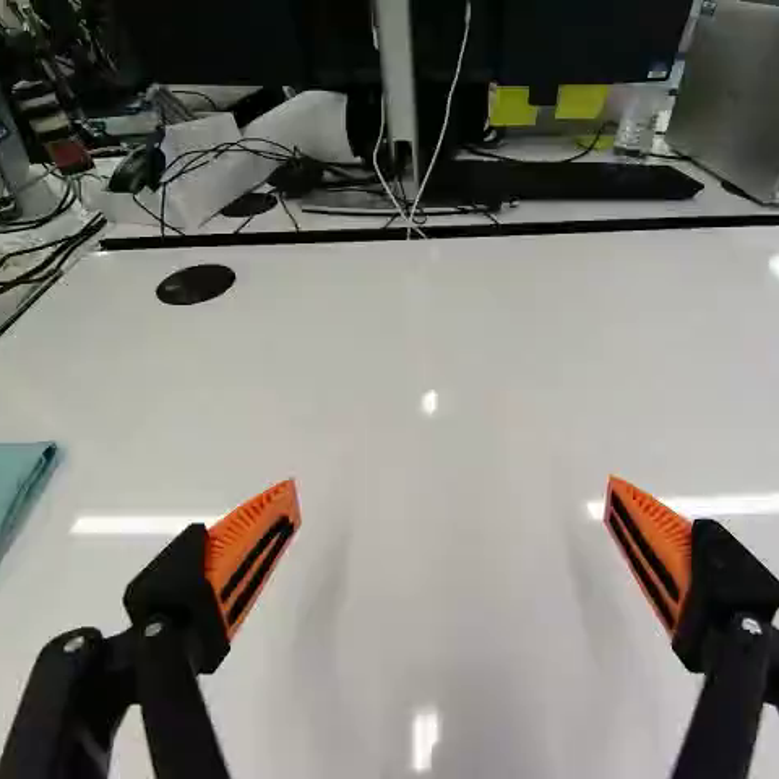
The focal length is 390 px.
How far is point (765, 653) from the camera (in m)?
0.10
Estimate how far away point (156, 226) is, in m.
0.55
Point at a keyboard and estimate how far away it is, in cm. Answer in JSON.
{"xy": [487, 182], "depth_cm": 60.6}
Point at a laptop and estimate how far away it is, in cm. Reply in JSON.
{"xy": [761, 60], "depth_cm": 54.9}
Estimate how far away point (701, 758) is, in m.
0.08
